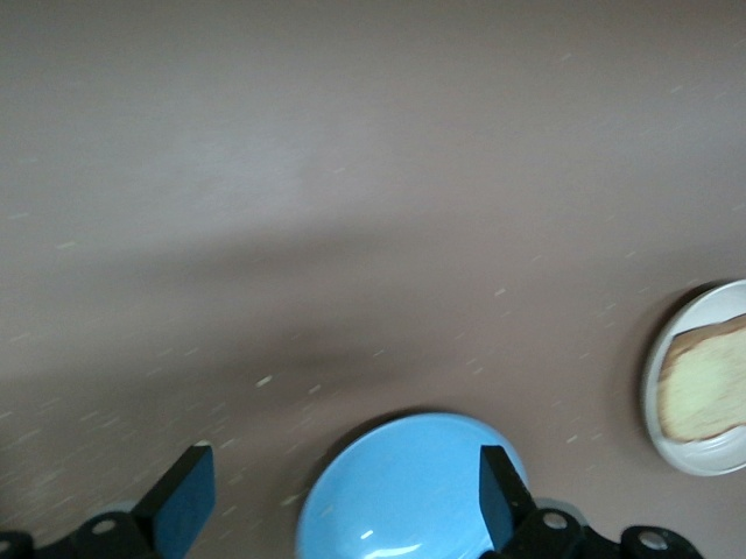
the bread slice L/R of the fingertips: right
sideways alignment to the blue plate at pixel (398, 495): right by 2.8 cm
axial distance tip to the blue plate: 21.3 cm
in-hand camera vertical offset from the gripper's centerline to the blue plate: down by 14.0 cm
